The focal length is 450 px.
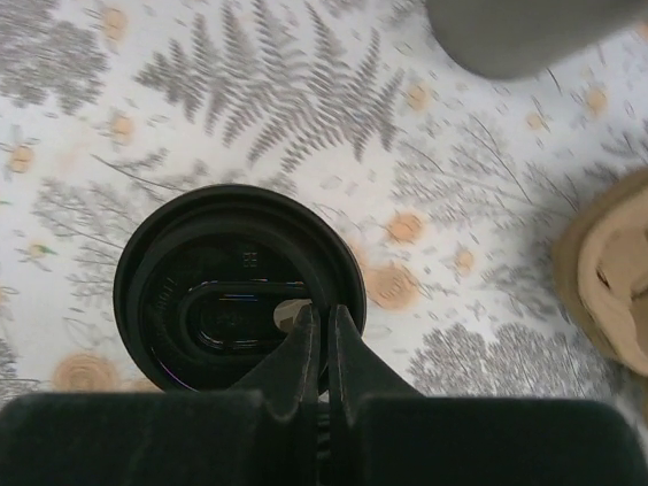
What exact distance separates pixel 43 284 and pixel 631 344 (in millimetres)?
343

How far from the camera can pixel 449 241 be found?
0.291m

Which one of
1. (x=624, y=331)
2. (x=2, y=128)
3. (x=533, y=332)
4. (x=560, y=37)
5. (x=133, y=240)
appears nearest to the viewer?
(x=133, y=240)

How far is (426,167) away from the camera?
285mm

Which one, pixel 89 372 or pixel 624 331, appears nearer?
pixel 624 331

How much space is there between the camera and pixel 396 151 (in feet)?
0.928

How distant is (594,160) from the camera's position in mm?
291

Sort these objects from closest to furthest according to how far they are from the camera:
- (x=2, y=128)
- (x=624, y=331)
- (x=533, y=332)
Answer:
(x=624, y=331) → (x=2, y=128) → (x=533, y=332)

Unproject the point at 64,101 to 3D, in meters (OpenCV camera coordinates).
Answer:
(-0.152, -0.083, 0.268)

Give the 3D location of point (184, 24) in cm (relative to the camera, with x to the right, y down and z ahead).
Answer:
(-8.2, -12.7, 26.7)

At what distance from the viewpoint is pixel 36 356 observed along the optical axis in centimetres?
28.3

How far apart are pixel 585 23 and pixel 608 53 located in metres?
0.116

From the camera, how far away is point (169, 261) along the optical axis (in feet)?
0.489

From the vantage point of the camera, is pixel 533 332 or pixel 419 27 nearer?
pixel 419 27

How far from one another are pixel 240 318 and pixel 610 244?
0.765 ft

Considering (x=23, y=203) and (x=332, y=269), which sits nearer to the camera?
(x=332, y=269)

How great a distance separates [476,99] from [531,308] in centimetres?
14.2

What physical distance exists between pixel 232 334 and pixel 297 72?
0.178m

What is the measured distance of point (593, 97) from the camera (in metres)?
0.286

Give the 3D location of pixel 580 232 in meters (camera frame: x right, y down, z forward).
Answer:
(0.136, -0.005, 0.236)

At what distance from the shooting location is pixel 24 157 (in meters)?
0.270

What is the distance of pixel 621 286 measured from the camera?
274 mm

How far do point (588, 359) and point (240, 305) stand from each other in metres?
0.268
